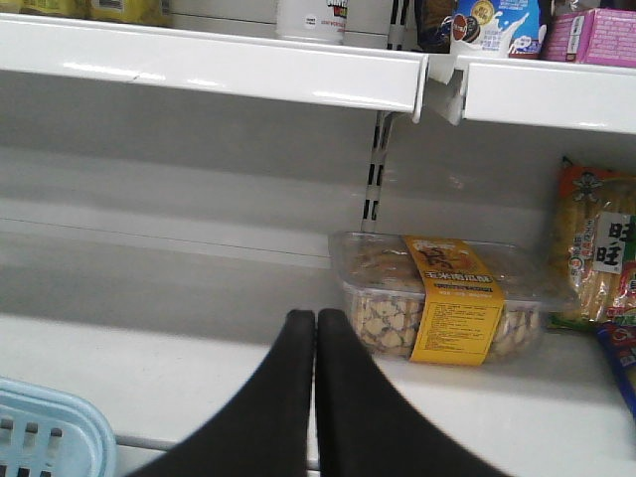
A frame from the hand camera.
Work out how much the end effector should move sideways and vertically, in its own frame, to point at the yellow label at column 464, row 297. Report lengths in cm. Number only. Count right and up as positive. 14.1, -15.7
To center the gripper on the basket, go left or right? left
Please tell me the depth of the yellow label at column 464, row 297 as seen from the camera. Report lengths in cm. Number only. 45.4
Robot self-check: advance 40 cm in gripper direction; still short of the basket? Nope.
